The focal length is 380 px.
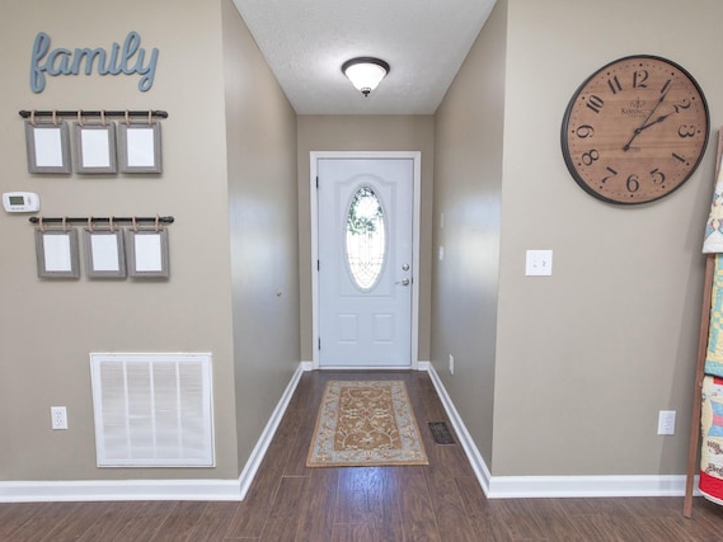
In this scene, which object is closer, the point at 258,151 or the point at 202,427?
the point at 202,427

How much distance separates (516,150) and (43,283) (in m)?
2.35

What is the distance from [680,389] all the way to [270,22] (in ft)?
9.34

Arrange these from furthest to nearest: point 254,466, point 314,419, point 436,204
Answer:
point 436,204 > point 314,419 > point 254,466

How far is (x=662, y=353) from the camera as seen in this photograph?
1846 millimetres

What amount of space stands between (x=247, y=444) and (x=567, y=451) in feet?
5.55

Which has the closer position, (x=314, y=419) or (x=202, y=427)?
(x=202, y=427)

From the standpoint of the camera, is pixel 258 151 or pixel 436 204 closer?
pixel 258 151

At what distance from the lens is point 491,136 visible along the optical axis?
1925 mm

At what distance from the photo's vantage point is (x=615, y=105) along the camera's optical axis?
1.70 metres

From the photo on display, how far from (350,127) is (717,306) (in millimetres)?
2961

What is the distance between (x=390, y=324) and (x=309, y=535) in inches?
87.4

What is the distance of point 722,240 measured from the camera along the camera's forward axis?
1.65 meters

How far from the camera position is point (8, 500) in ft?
6.35

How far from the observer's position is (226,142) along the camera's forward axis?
5.87 feet

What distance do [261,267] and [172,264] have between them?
0.58 meters

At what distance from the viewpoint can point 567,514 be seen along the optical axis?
5.88 ft

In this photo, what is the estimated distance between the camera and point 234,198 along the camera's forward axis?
1890 millimetres

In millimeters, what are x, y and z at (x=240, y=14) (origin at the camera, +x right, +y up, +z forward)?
(-620, 1323, 1955)

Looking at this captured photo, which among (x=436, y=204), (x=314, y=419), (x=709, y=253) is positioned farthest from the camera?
(x=436, y=204)

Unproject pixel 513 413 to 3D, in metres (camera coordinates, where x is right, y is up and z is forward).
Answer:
(0.77, -0.72, 1.88)

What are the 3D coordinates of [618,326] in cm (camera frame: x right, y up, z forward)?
(127, -28, 184)

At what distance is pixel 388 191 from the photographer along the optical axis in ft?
11.9
